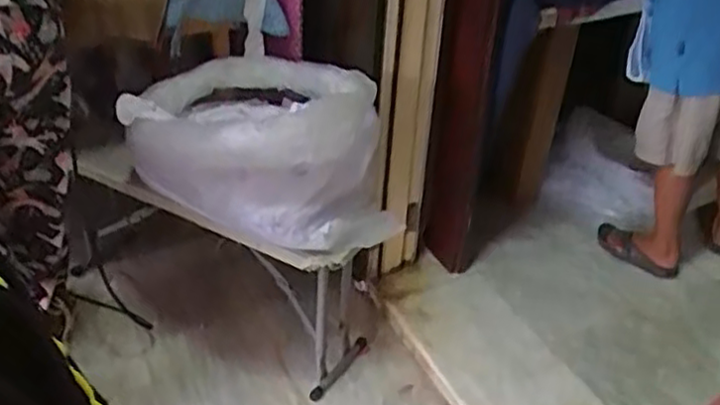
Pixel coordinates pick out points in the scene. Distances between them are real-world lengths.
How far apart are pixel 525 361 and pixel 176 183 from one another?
84.4 cm

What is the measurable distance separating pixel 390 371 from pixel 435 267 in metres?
0.366

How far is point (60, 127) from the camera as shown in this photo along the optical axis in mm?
1352

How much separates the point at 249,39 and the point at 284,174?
43.4 centimetres

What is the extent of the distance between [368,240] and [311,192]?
0.479ft

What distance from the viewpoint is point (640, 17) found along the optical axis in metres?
1.735

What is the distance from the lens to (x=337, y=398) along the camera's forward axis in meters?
1.668

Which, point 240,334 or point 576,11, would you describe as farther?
point 240,334

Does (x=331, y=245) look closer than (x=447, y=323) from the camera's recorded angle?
Yes

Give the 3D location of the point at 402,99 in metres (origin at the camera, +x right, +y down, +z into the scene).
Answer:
(0.095, -0.230, 1.592)

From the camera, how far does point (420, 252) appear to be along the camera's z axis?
2.024m

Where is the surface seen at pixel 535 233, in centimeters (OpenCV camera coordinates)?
(52.1, 9.3, 211.1)

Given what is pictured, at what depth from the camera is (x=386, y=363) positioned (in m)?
1.698

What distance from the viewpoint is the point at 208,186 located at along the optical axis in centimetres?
138.2

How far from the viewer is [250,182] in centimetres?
132.4

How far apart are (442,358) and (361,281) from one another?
11.46 inches

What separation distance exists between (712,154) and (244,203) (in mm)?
1433

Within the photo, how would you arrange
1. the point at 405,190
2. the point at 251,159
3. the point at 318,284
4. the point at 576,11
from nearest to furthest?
the point at 251,159 < the point at 318,284 < the point at 576,11 < the point at 405,190

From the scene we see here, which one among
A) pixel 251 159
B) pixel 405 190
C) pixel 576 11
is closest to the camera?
pixel 251 159

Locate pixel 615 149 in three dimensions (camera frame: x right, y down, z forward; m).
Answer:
(0.774, -0.161, 2.151)

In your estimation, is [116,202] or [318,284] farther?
[116,202]

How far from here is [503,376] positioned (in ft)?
5.079

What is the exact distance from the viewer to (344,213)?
1389 mm
